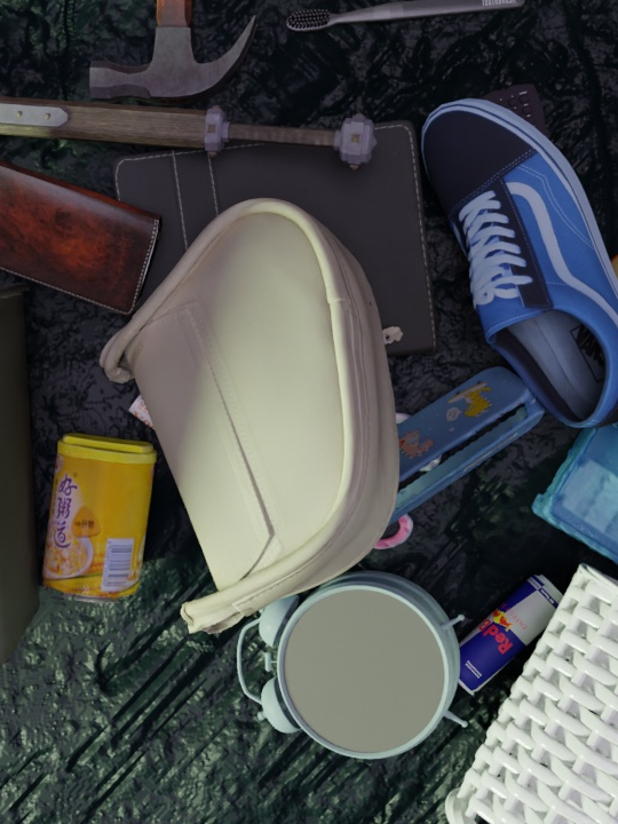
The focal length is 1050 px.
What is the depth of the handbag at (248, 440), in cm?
66.9
